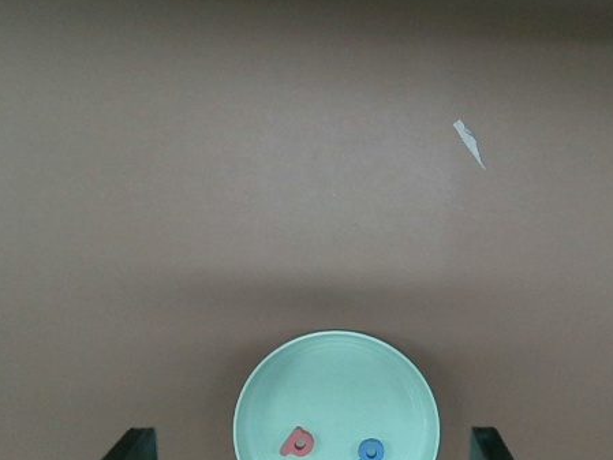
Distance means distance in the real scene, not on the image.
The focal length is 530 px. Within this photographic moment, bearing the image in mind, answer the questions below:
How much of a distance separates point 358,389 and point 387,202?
0.187m

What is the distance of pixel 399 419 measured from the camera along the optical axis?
514 millimetres

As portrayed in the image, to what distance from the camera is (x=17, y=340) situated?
54.9 cm

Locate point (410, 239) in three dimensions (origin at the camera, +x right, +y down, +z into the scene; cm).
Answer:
(10.2, 1.0, 51.6)

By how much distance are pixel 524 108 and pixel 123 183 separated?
401 mm

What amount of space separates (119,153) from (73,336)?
0.619 feet

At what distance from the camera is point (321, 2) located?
516 mm

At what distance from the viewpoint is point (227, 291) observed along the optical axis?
53.1 centimetres

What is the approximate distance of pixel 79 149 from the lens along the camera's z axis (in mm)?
539

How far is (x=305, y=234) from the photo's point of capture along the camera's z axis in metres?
0.524

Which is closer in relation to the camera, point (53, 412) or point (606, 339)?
point (606, 339)

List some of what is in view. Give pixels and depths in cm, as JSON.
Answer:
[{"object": "green plate", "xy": [318, 384], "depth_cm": 52.2}]

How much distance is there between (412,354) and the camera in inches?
20.42

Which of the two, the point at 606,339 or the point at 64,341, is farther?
the point at 64,341

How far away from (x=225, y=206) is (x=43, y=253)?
0.189m

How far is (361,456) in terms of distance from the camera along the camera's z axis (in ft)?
1.693

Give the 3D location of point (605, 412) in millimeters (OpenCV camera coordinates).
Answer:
(301, 184, 504)

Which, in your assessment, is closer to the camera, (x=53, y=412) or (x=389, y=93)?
(x=389, y=93)
